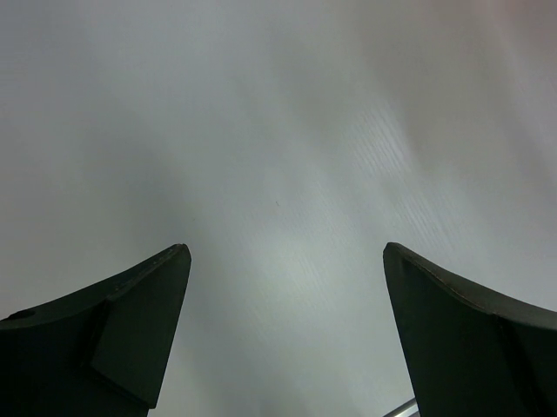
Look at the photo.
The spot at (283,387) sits 0.369 m from the camera.
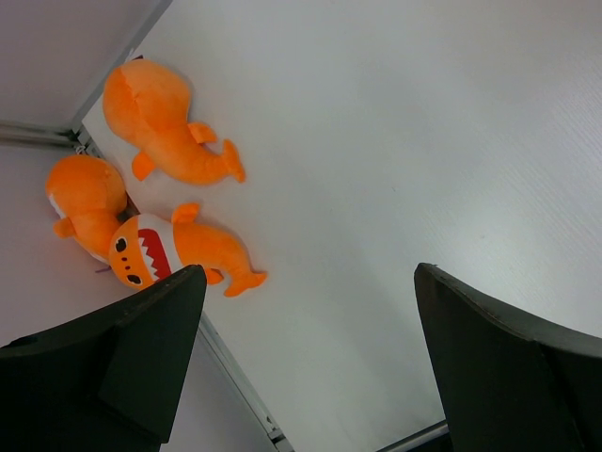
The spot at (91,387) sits 0.075 m from the camera.
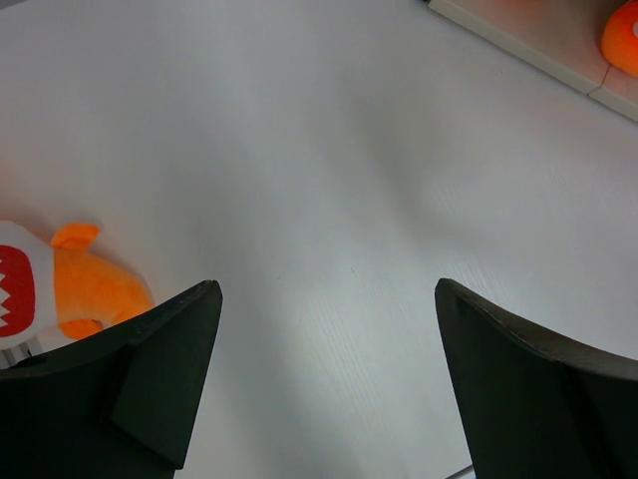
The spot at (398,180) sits 0.463 m from the camera.
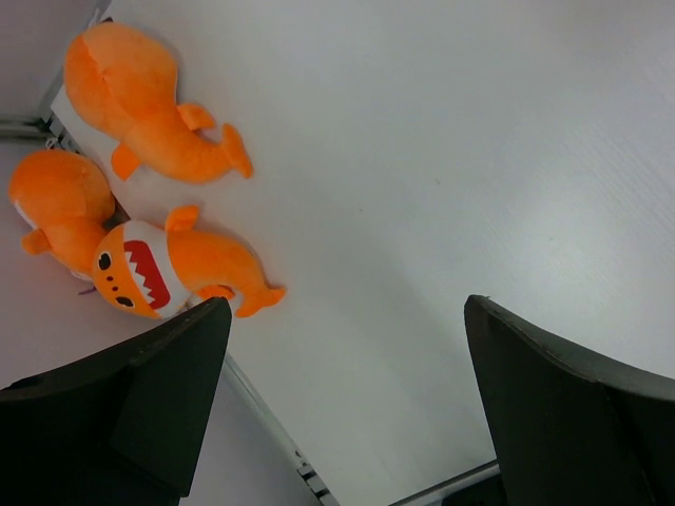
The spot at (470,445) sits 0.449 m from the camera.
